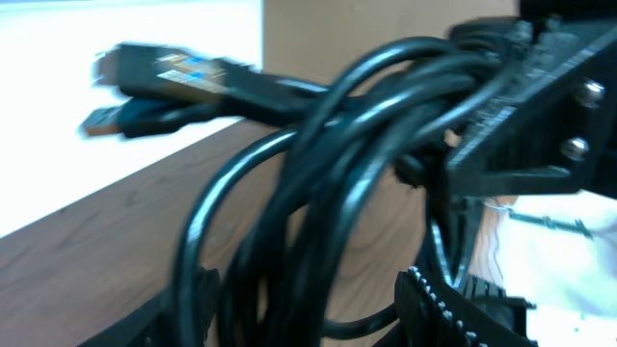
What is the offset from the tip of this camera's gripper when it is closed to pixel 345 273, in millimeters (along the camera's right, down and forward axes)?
(62, 141, 456)

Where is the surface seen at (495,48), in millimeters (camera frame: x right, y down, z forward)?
(75, -51, 126)

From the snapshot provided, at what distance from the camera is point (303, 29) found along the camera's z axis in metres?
0.894

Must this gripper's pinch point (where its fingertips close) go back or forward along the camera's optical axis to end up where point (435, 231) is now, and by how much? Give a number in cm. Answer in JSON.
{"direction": "forward", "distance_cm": 2.4}

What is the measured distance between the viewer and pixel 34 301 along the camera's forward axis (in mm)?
462

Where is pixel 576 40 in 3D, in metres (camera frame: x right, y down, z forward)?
(0.092, -0.046, 0.107)

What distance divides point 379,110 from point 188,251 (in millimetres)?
61

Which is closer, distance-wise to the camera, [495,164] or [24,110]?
[495,164]

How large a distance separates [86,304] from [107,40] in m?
0.480

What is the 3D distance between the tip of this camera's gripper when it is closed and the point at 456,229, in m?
0.062

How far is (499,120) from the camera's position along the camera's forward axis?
10.1 centimetres

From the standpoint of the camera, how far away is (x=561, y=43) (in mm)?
109

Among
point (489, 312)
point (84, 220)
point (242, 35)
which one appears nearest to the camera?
point (489, 312)

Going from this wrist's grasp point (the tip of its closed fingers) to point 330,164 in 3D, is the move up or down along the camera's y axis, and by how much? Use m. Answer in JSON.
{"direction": "up", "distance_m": 0.036}

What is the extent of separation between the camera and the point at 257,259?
0.088m

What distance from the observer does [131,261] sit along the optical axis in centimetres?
53.4

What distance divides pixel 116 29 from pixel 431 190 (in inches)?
28.32

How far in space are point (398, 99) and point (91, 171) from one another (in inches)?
29.43

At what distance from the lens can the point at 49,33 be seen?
0.523 m

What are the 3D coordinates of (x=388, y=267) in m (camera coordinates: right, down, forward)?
(0.143, 0.171, 0.572)

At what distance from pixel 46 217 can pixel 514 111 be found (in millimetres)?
771

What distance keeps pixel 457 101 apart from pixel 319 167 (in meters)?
0.051

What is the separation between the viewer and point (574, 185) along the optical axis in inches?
4.82

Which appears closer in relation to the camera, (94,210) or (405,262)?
(405,262)

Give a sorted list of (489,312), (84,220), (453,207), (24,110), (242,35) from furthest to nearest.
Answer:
1. (242,35)
2. (84,220)
3. (24,110)
4. (489,312)
5. (453,207)

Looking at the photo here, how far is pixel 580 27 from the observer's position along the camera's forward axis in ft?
0.374

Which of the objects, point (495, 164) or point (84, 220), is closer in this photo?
point (495, 164)
